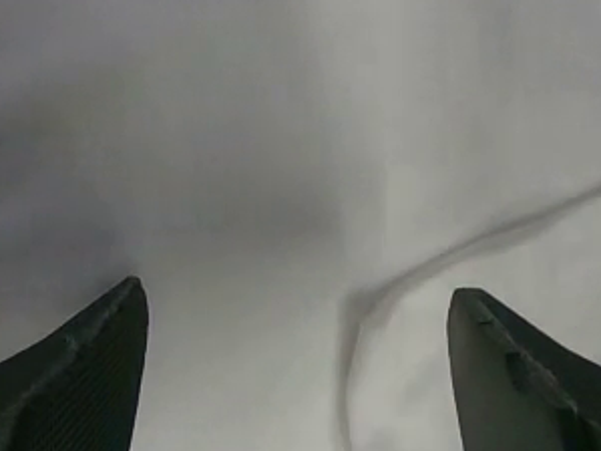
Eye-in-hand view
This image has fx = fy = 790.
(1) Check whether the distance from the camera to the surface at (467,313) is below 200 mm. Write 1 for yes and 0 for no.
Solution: 1
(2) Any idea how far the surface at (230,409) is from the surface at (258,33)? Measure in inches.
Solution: 3.2 in
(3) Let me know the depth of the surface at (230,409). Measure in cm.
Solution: 17.5 cm
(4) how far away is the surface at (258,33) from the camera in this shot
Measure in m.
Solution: 0.145 m
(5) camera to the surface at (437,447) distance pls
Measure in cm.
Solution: 21.5 cm
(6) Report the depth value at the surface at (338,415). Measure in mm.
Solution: 193 mm
